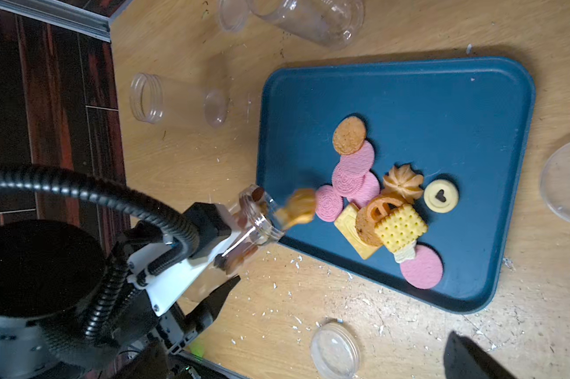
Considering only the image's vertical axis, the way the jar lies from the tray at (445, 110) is down.
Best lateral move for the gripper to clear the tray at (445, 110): left.
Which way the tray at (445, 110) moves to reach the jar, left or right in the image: left.
